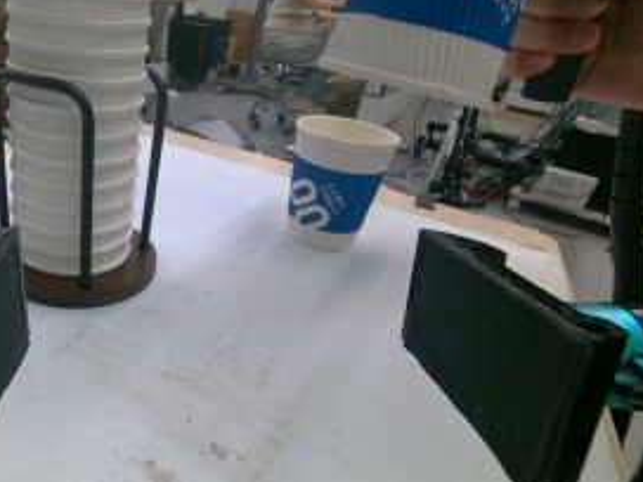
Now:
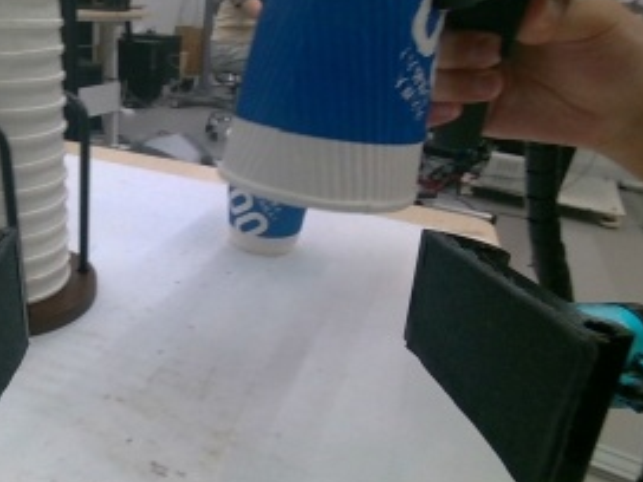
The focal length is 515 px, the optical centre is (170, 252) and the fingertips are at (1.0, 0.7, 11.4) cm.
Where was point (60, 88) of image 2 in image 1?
[143, 62]
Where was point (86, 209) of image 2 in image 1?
[153, 186]
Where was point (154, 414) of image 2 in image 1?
[214, 397]
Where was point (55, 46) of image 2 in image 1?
[146, 19]
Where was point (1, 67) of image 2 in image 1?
[91, 36]
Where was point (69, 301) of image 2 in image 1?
[129, 277]
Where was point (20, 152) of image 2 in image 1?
[101, 123]
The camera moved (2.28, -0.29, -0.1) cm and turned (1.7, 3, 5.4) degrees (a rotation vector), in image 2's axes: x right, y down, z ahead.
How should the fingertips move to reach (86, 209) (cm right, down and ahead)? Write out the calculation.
Same point in image 1: (153, 186)
Lens distortion: small
With the camera's turn undone = (153, 186) rotated by (-1.7, -3, -5.4) degrees = (121, 204)
Shift in x = 121 - 86 = 35 px
Pixels from centre = 121 - 170 = -49 px
Depth = (focal length * move right - pixels from centre * move ahead) / shift = (515 * 2.28 - (-49) * (-0.1)) / 35 = (1174.2 - 4.9) / 35 = 1169.3 / 35 = 33.4 cm
Right of the camera = (x - centre x) * depth / focal length = (86 - 170) * 33.4 / 515 = -5.4 cm
Down from the camera = (y - centre y) * depth / focal length = (209 - 252) * 33.4 / 515 = -2.8 cm
From the fingertips = (right, down, depth) - fingertips = (-5.4, -2.8, 33.4) - (1.0, 0.7, 11.4) = (-6.4, -3.5, 22.0) cm
Between the fingers? no
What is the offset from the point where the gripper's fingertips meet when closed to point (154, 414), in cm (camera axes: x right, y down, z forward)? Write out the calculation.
Same point in image 1: (214, 397)
Lens distortion: small
With the camera's turn undone = (214, 397) rotated by (-1.7, -3, -5.4) degrees = (201, 409)
Shift in x = 201 - 154 = 47 px
Pixels from centre = 201 - 170 = 31 px
Depth = (focal length * move right - pixels from centre * move ahead) / shift = (515 * 2.28 - 31 * (-0.1)) / 47 = (1174.2 - (-3.1)) / 47 = 1177.3 / 47 = 25.0 cm
Right of the camera = (x - centre x) * depth / focal length = (154 - 170) * 25.0 / 515 = -0.8 cm
Down from the camera = (y - centre y) * depth / focal length = (414 - 252) * 25.0 / 515 = 7.9 cm
From the fingertips = (right, down, depth) - fingertips = (-0.8, 7.9, 25.0) - (1.0, 0.7, 11.4) = (-1.8, 7.2, 13.6) cm
Between the fingers? no
